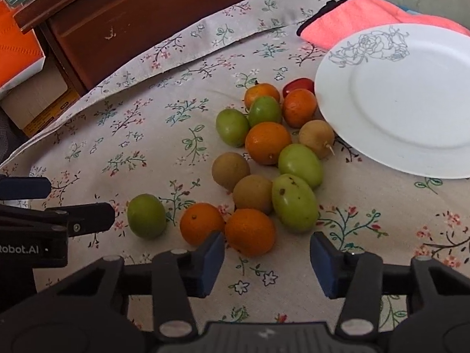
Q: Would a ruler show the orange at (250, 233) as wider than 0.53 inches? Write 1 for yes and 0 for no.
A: 1
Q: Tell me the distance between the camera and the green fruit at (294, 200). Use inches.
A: ~7.1 inches.
